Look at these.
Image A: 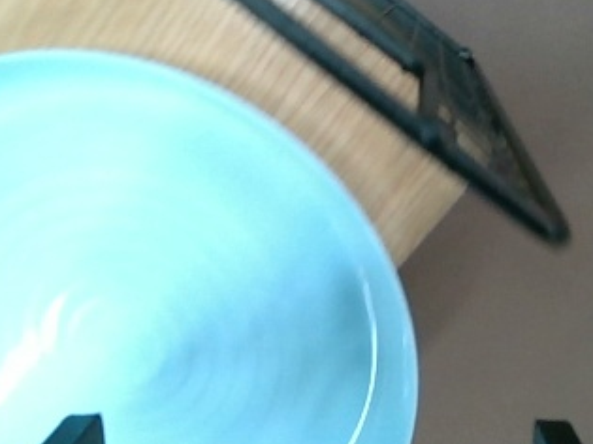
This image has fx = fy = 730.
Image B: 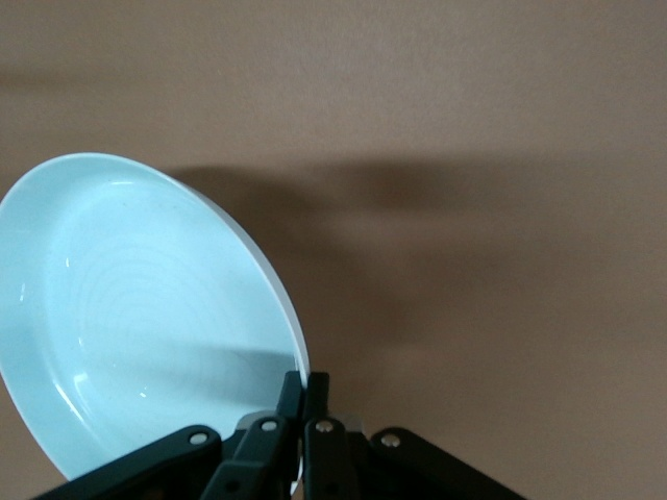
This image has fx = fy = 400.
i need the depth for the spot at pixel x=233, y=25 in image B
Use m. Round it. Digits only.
0.22
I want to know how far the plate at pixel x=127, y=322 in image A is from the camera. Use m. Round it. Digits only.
0.22
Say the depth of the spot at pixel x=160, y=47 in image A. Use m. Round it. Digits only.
0.20
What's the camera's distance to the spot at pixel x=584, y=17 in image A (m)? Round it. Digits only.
0.33
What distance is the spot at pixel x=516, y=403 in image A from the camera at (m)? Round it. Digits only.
0.40
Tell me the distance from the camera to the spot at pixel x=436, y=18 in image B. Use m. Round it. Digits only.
0.20
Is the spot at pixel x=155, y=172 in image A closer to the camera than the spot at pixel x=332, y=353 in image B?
yes
